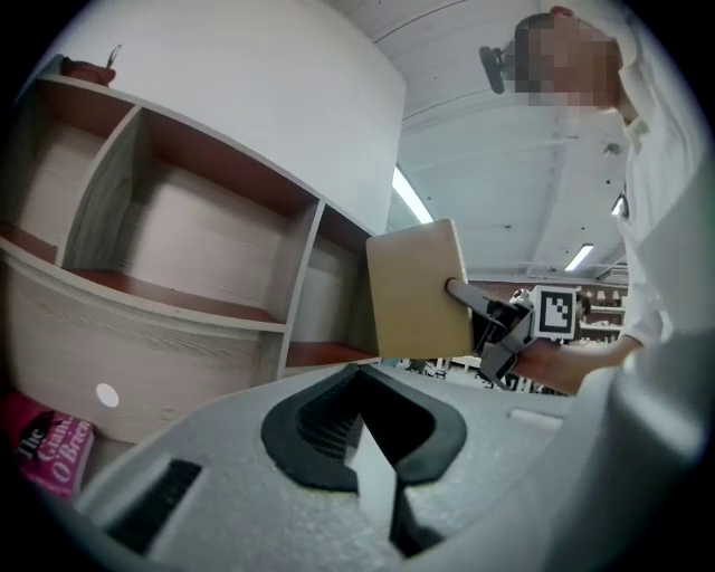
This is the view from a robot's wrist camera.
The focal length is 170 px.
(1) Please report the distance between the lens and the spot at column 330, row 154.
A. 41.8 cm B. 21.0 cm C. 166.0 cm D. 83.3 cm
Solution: A.
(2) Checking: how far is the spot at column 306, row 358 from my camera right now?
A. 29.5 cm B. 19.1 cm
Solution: A.
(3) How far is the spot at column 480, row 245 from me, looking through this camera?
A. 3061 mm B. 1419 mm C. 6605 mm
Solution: A.
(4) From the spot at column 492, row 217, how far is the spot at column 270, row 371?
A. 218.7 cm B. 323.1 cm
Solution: B.
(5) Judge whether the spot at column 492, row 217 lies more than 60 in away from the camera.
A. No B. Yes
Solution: B.
